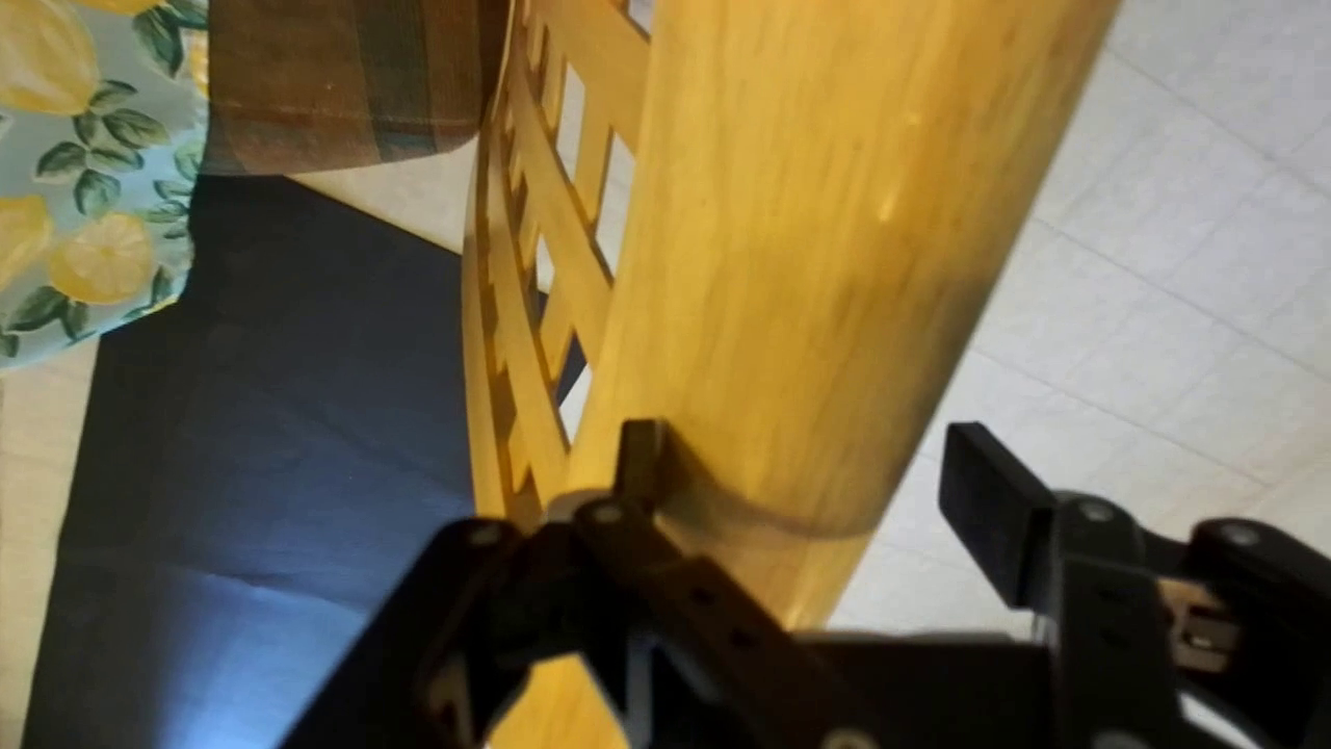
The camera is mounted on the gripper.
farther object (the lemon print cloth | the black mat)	the black mat
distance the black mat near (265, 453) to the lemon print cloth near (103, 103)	95.7cm
